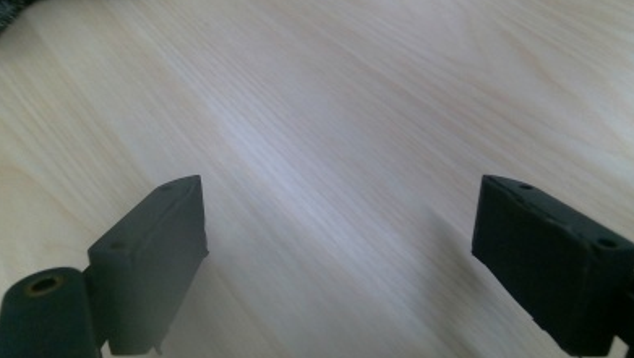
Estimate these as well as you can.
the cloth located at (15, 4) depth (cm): 15.2
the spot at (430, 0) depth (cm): 16.0
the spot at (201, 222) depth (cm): 9.3
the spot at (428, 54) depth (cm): 14.7
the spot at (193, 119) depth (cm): 13.1
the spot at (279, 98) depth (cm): 13.6
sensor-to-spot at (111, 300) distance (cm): 6.0
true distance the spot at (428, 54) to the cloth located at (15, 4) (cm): 18.3
